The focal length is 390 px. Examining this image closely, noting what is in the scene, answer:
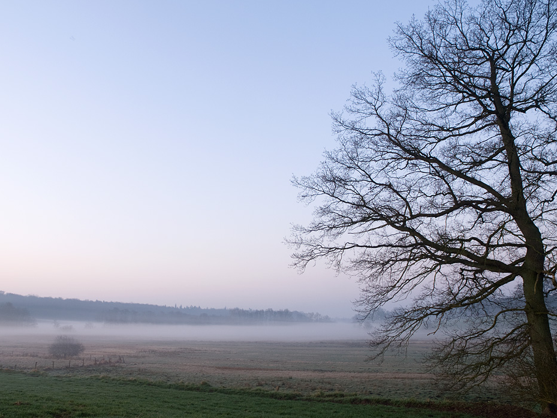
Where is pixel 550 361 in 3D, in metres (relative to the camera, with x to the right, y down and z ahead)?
(7.65, 4.30, 11.24)

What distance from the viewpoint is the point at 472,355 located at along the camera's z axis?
12.5 metres

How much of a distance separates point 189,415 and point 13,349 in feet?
209

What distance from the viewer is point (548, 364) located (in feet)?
36.8

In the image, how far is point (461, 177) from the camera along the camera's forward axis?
1294cm

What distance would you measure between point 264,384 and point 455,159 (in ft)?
54.5

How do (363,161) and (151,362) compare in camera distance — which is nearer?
(363,161)

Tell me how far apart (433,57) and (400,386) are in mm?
17934

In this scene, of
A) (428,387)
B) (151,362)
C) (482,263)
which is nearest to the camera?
(482,263)

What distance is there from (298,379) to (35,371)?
17782mm

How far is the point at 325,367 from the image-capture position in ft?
132

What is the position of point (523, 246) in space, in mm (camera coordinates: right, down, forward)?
(7459, 1133, 12153)

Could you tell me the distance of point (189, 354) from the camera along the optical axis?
61167 mm

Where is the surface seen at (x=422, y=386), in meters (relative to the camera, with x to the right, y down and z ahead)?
(8.14, 10.05, 22.50)

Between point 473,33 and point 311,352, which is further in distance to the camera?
point 311,352

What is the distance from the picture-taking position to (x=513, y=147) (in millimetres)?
12438

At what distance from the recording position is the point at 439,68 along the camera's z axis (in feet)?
45.3

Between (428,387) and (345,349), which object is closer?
(428,387)

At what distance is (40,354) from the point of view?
51.9 meters

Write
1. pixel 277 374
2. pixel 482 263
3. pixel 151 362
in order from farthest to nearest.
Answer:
1. pixel 151 362
2. pixel 277 374
3. pixel 482 263

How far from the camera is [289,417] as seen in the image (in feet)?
41.2

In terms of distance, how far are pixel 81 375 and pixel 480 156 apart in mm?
28077

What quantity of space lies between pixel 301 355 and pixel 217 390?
4351 cm
